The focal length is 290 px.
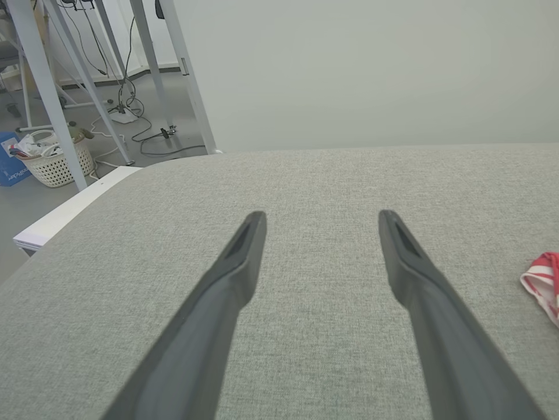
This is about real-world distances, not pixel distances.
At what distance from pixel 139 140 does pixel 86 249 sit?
4.690ft

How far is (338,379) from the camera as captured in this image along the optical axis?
6.47 inches

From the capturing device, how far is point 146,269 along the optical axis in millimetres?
264

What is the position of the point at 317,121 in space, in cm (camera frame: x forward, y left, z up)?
(62.0, -8.6, 19.9)

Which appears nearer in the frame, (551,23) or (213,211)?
(213,211)

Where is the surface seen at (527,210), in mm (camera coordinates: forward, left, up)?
(232, -227, -1)

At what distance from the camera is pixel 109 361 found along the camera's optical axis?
202mm

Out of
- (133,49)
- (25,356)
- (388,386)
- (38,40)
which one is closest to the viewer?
(388,386)

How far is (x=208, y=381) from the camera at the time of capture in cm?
6.4

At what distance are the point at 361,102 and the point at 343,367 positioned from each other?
1.736 ft

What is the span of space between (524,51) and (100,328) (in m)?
0.71

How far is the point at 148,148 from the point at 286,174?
1.34 m

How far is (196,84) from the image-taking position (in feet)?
2.09

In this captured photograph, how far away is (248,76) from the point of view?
59.5 cm

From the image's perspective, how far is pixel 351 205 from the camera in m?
0.28

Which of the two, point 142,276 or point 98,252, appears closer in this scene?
point 142,276

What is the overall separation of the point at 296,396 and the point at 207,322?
0.13m

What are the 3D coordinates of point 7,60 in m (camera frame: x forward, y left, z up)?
(1.939, 1.812, 0.997)

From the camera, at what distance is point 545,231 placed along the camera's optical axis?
0.685 ft

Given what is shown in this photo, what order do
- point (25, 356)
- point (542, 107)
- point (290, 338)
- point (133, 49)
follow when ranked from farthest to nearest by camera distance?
point (133, 49), point (542, 107), point (25, 356), point (290, 338)

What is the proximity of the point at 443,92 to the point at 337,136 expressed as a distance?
9.11 inches

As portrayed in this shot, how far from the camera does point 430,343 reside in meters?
0.06

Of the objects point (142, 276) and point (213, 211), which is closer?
point (142, 276)
